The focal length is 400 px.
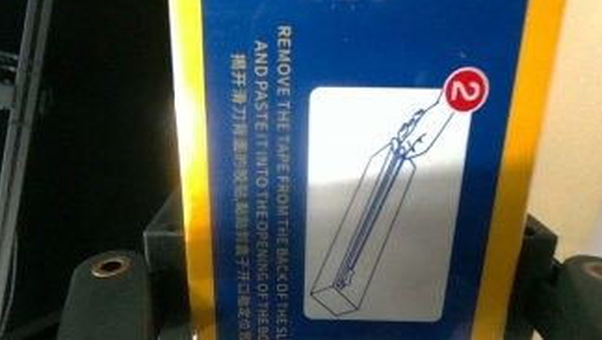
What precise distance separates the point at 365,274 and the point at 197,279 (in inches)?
1.17

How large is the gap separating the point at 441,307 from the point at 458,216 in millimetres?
18

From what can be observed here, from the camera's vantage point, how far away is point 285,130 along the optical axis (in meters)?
0.064

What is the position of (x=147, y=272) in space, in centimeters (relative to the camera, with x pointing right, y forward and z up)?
(-2.7, 7.0, -1.8)

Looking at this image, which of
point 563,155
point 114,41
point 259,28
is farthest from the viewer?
point 114,41

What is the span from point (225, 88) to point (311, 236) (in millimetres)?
28

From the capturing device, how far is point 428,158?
0.065 metres

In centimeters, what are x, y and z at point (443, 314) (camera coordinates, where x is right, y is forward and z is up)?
(2.6, 7.3, -2.6)

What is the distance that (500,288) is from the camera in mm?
72

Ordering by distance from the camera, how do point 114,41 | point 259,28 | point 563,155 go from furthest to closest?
point 114,41 → point 563,155 → point 259,28

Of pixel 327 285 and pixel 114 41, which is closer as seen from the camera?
pixel 327 285

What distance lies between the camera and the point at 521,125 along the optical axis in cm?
6.4

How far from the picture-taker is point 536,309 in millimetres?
75

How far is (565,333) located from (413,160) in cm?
3.9

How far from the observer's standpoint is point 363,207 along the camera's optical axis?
67mm

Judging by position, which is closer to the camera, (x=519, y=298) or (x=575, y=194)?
(x=519, y=298)

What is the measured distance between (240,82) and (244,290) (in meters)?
0.036

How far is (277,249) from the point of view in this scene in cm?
6.9

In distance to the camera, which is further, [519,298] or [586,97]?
[586,97]

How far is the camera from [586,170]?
0.763 ft

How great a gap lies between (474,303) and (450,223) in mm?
17

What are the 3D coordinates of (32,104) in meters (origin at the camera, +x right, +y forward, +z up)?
(-0.514, 0.752, 0.125)

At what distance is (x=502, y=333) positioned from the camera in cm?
7.5
